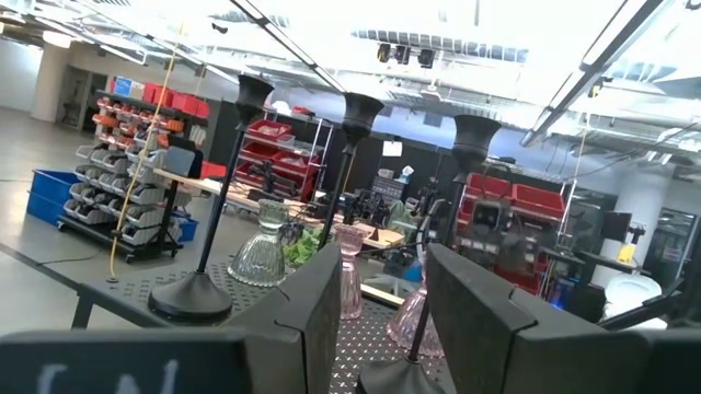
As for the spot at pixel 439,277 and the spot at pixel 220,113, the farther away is the spot at pixel 220,113.
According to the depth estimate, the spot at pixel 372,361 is 0.30 m from the camera.
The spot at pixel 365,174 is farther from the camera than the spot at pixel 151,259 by 1.98 m.
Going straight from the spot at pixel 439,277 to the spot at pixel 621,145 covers 5.05 m.
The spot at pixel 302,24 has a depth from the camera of 3.69 m.
